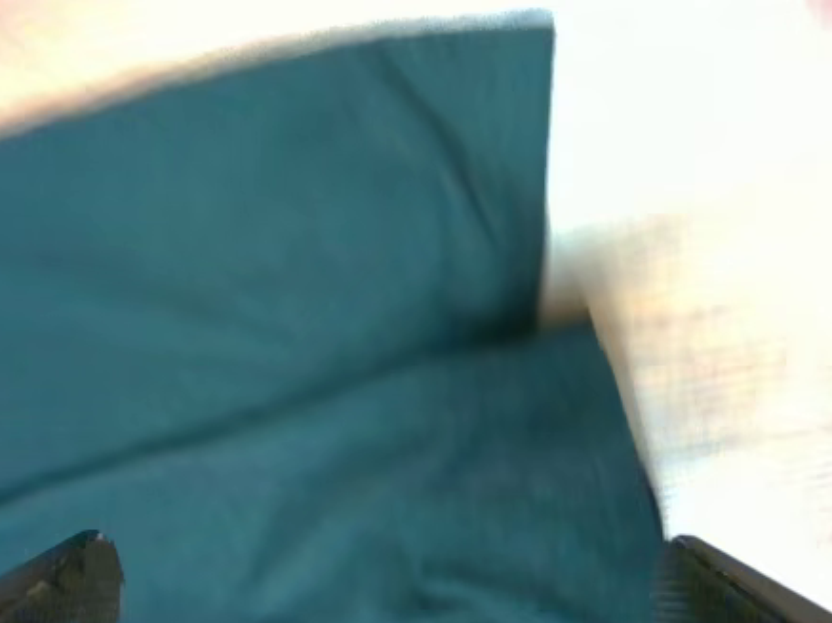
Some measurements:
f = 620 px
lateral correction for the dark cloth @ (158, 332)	left
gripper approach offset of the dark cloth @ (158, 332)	8.1 in
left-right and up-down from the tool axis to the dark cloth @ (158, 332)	left 4.4 in, then down 2.0 in
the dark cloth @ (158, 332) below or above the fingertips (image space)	above
